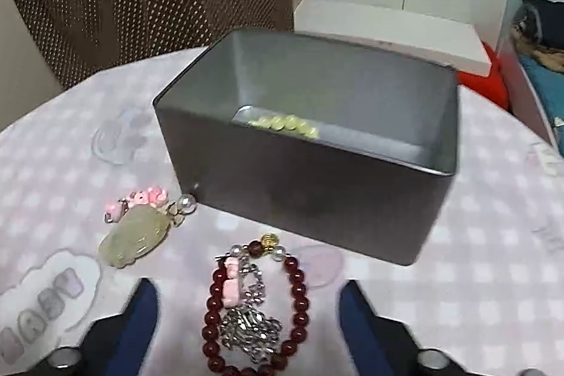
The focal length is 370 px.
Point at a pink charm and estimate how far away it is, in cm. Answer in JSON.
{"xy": [233, 285], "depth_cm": 17.0}
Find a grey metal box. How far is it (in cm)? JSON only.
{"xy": [367, 188], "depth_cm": 15.1}
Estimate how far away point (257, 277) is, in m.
0.183
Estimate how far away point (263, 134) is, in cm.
15.5
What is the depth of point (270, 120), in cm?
25.3
